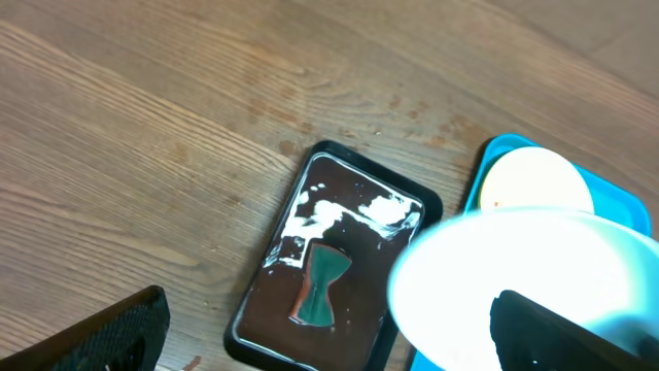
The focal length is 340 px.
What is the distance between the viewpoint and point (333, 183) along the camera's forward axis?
1.439ft

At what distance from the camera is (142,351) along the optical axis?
0.083 m

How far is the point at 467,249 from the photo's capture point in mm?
241

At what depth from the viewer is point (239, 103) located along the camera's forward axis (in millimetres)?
433

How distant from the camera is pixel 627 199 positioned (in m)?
0.522

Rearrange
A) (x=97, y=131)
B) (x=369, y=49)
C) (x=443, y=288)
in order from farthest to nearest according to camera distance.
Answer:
(x=369, y=49) → (x=97, y=131) → (x=443, y=288)

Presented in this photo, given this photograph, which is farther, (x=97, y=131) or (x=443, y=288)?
(x=97, y=131)

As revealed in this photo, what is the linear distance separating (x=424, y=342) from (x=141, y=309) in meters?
0.247

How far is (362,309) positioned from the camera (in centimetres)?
42.7

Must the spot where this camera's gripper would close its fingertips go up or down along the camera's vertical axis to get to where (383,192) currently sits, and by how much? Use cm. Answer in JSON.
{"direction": "up", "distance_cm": 2.6}

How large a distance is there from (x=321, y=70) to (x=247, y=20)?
0.119 m

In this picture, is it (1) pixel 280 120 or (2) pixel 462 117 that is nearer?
(1) pixel 280 120

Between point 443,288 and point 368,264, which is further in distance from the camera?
point 368,264

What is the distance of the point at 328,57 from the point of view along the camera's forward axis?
46.6cm

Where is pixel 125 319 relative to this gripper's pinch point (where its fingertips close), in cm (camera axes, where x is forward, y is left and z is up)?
(-2.0, 4.6, 0.3)

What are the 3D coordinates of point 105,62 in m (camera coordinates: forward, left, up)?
(0.406, 0.276, 0.152)

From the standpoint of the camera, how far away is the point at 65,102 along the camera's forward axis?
15.42 inches

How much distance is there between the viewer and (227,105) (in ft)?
1.407

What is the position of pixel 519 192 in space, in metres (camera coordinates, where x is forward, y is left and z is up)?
(0.491, -0.278, -0.008)

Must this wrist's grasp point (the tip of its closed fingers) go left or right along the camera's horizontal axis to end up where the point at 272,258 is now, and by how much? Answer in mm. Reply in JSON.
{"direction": "left", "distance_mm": 71}

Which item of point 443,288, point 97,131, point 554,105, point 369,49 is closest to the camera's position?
point 443,288

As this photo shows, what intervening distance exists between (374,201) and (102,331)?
393 mm

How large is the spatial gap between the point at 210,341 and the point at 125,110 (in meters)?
0.295

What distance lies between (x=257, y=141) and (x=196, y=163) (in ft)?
0.263

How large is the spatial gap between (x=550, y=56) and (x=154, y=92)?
1.971ft

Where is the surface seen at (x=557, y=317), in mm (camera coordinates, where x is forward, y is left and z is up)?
(75, -51, -30)

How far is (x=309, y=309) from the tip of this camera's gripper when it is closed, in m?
0.340
